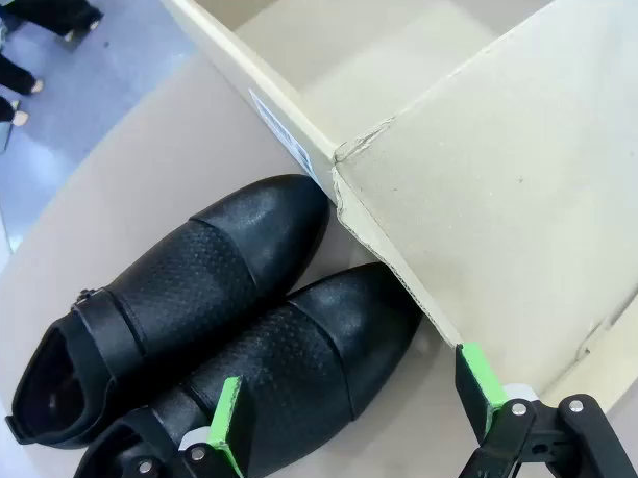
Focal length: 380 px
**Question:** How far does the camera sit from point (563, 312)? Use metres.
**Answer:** 0.191m.

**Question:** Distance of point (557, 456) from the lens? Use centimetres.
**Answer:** 7.3cm.

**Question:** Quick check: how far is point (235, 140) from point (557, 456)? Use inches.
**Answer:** 11.1in.

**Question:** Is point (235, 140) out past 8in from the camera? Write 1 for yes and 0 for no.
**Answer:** 1

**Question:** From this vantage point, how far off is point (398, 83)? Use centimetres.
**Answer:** 26.9cm.

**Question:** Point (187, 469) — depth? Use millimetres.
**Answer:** 81mm.

